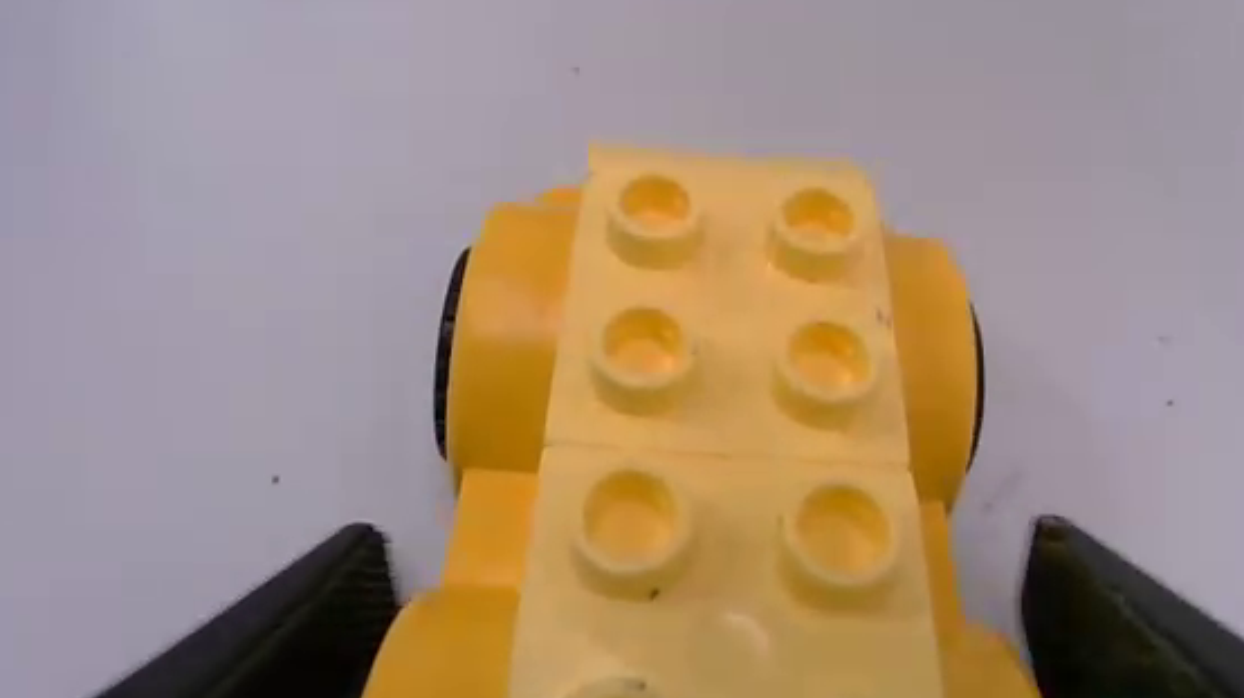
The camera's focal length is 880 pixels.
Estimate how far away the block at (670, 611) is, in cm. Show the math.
Actual span ≈ 3.1 cm
Opposite edges: (519, 611), (930, 611)
Apparent span = 930 − 519 = 411 px
Depth = focal length × actual span ÷ apparent span = 880 × 3.1 ÷ 411 = 6.6 cm
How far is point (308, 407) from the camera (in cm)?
11.6
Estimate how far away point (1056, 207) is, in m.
0.153
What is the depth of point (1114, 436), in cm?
12.4
